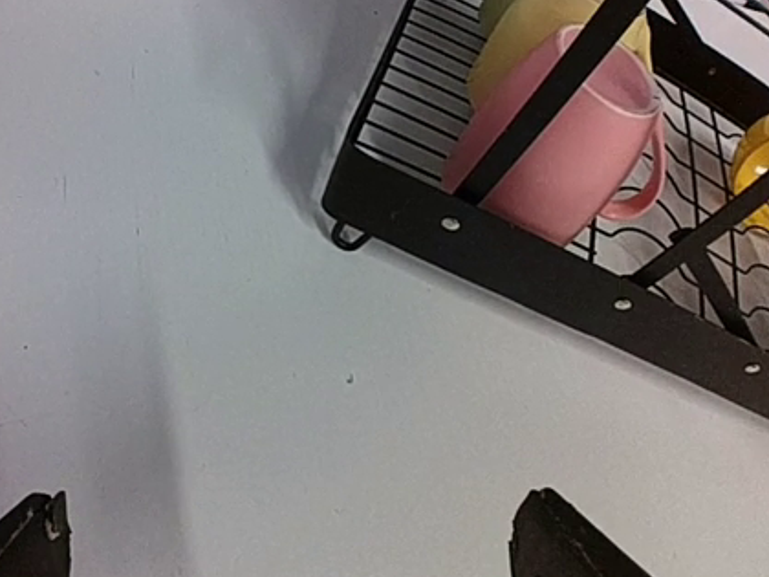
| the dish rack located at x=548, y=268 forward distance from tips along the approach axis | 171mm. |
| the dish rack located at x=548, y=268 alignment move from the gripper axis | Right 117mm; down 50mm. |
